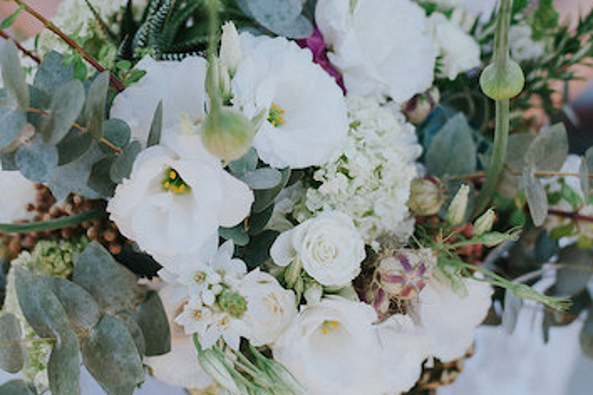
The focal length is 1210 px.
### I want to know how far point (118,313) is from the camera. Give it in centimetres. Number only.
61.0

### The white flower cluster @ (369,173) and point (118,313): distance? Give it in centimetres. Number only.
14.5

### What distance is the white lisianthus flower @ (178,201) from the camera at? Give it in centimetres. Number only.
57.8

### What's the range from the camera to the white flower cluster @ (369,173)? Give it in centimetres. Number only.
61.5

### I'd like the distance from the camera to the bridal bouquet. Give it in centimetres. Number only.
62.2

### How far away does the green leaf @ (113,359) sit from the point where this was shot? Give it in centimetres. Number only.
59.4

